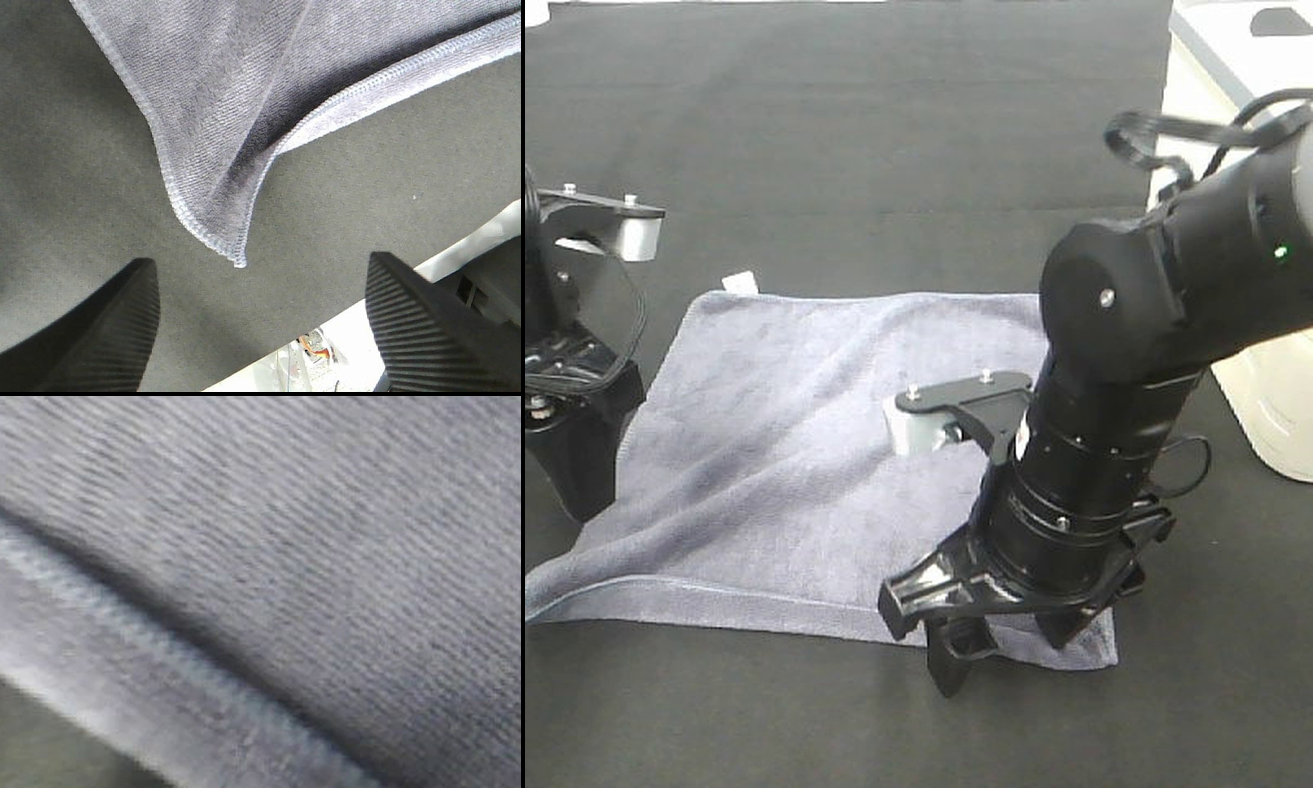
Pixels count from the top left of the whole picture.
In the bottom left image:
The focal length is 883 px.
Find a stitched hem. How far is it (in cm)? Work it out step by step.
Location: (240, 700)
Opposite edges: (71, 721), (148, 617)
Size in the image = √((148 - 71)² + (721 - 617)²) = 129 px
Real size ≈ 2.0 cm
Distance from the camera = focal length · real size / size in the image = 883 · 2.0 / 129 = 13.7 cm
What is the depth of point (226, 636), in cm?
13.0
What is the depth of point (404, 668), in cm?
12.7
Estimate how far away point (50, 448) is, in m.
0.126
